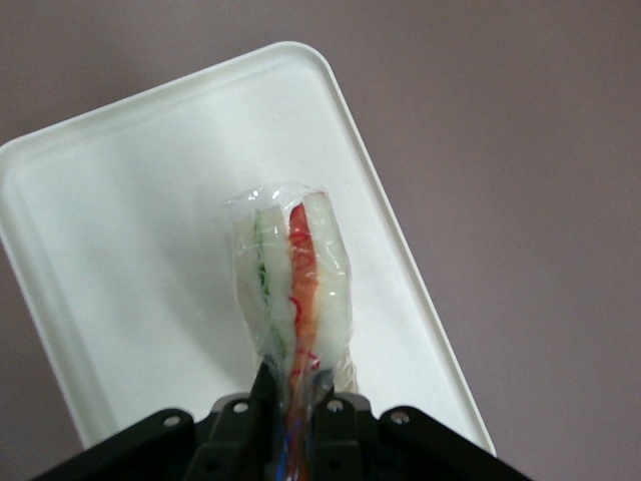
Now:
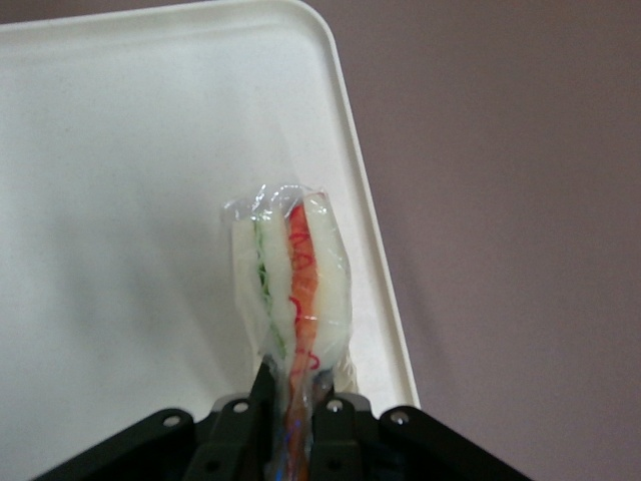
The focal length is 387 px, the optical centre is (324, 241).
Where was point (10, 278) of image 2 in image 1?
[137, 281]
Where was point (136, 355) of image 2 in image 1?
[232, 320]
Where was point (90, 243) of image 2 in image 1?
[185, 247]
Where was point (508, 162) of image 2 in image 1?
[479, 132]
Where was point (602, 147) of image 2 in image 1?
[553, 106]
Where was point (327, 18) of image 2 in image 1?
[321, 49]
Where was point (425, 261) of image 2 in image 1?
[426, 219]
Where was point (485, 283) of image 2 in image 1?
[475, 227]
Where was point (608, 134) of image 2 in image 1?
[556, 95]
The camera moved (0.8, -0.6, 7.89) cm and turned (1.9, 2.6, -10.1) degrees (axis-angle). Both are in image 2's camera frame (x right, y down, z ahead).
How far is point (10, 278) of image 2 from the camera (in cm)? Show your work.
Same point in image 1: (137, 281)
Lens distortion: small
Corrected for the turn = (137, 281) rotated by (-1.9, -2.6, 10.1) degrees = (109, 259)
Disparity in x = 109 − 10 = 99 px
Pixels from centre = 109 − 324 = -215 px
Depth = (focal length × move right − pixels from centre × move ahead) / disparity = (387 × 0.8 − (-215) × 7.89) / 99 = (309.6 − (-1696.35)) / 99 = 2005.95 / 99 = 20.3 cm
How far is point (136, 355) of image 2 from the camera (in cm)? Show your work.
Same point in image 1: (232, 320)
Lens distortion: small
Corrected for the turn = (232, 320) rotated by (-1.9, -2.6, 10.1) degrees = (199, 315)
Disparity in x = 199 − 136 = 63 px
Pixels from centre = 199 − 324 = -125 px
Depth = (focal length × move right − pixels from centre × move ahead) / disparity = (387 × 0.8 − (-125) × 7.89) / 63 = (309.6 − (-986.25)) / 63 = 1295.85 / 63 = 20.6 cm
